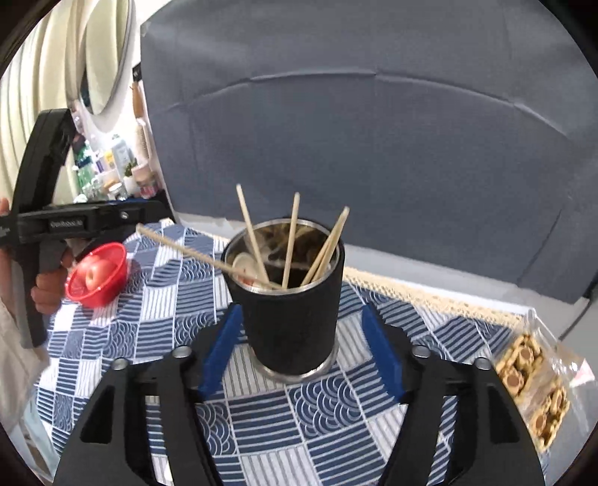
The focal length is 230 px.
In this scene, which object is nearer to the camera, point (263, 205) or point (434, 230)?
point (434, 230)

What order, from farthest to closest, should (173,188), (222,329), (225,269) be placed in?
1. (173,188)
2. (225,269)
3. (222,329)

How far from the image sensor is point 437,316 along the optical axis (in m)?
0.301

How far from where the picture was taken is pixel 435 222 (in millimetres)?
331

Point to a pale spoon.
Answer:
(244,266)

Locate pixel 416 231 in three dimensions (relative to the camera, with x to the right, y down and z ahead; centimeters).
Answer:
(20.4, -2.9, 35.8)

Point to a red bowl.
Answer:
(98,275)

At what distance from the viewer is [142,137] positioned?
485 mm

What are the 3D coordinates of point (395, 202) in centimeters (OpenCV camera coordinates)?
(15.9, -7.5, 34.6)

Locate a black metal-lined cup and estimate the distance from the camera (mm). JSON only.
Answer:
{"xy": [295, 318], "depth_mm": 173}

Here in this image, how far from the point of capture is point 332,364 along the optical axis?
0.860ft

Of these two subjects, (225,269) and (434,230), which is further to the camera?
(434,230)

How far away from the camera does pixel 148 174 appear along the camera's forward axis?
1.799 feet

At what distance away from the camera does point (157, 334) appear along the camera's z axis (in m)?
0.297

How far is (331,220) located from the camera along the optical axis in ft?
1.393

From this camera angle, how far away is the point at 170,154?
50.4 centimetres

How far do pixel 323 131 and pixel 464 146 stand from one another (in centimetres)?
22.0

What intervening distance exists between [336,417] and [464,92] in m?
0.439

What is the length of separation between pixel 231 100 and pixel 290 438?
0.522 metres

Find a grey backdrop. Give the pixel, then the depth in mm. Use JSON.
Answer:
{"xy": [373, 131], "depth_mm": 293}

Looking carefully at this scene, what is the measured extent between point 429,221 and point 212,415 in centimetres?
42.3
